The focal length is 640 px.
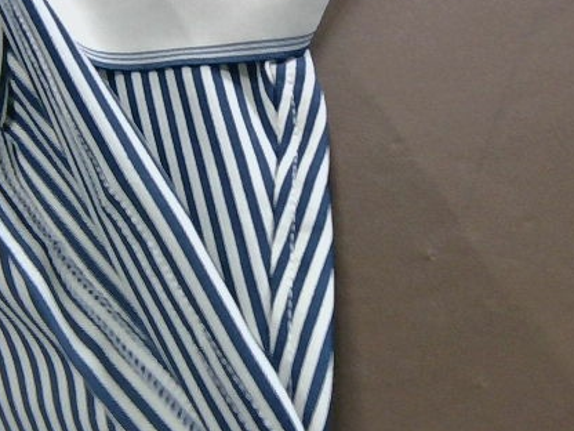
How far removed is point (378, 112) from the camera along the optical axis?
202 millimetres

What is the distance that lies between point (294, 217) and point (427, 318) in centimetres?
5.1

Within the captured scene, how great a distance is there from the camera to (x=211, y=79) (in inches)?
7.93

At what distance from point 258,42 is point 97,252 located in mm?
84

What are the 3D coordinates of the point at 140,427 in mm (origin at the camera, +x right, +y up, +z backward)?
(-43, -62, -190)

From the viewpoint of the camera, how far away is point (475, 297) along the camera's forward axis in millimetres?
198

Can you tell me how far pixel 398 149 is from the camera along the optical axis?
0.661 ft

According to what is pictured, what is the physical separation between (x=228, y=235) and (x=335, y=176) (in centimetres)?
3.9

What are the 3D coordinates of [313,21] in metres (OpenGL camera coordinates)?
(0.009, 0.062, -0.200)

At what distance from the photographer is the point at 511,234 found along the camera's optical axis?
0.196m

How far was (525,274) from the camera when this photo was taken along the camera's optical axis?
0.641 ft

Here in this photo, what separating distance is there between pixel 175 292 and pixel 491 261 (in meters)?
0.095

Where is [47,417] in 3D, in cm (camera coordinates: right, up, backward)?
(-8.0, -6.8, -21.4)

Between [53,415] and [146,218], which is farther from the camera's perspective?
[53,415]

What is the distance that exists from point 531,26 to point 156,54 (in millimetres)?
117

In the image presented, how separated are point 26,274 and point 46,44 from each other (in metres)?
0.073

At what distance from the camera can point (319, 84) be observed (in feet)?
0.671

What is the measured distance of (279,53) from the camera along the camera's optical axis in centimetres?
20.1

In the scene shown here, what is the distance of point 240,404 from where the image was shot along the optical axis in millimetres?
180

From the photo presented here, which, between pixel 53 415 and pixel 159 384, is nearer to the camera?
pixel 159 384
